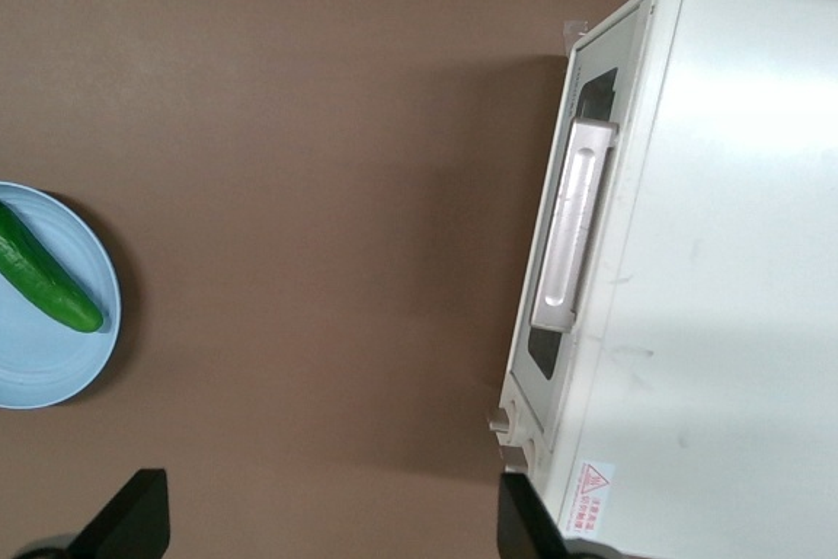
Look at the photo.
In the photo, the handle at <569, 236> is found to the right of the gripper.
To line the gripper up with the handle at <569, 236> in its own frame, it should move 5.1 inches right and 2.2 inches up.
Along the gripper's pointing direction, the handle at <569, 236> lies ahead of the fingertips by 8.2 inches.
